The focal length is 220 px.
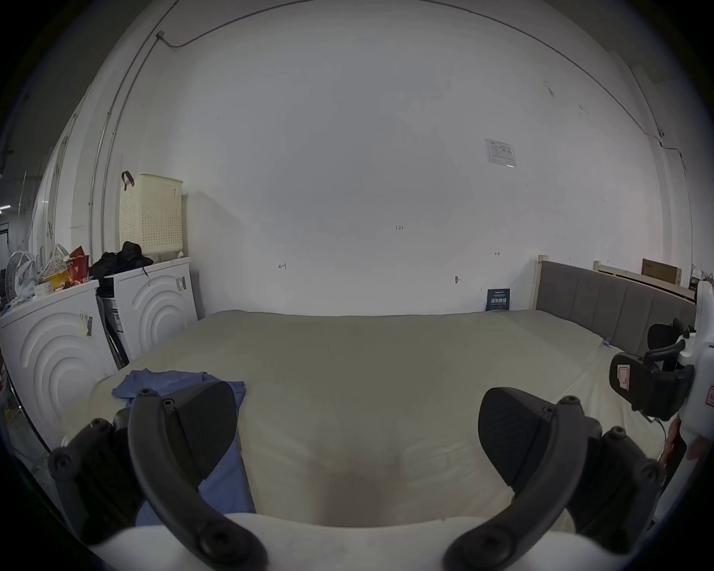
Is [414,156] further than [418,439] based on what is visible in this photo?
Yes

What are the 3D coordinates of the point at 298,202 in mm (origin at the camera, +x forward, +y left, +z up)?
(1085, 312, 445)

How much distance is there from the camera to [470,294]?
116.6 cm

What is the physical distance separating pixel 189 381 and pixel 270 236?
33.49 inches

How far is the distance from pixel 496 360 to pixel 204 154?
1.88 meters

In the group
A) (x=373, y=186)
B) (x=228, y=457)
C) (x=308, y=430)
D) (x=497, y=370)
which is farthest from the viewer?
(x=373, y=186)

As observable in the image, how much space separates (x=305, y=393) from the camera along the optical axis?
52.4 cm

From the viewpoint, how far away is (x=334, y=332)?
93.7 centimetres

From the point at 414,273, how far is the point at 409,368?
24.57 inches

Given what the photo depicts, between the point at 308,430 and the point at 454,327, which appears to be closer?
the point at 308,430

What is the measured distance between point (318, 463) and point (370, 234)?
1.01 m

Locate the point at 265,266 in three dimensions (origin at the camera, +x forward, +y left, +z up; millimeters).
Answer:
(1164, 522, 106)

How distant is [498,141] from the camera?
957mm

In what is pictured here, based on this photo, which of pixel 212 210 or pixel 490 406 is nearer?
pixel 490 406

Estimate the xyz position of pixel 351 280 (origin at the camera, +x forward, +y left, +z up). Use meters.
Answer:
(1.167, 0.028, 0.026)

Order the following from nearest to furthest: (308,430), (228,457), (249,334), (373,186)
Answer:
(228,457) → (308,430) → (249,334) → (373,186)

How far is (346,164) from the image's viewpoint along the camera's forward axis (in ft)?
3.40

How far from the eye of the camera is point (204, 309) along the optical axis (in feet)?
4.04

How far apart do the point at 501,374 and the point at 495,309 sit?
770mm

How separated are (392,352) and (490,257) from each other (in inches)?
33.76

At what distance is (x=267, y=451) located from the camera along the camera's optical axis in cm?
32.6

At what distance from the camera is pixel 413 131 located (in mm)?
981

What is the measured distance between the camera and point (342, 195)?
1.07 m
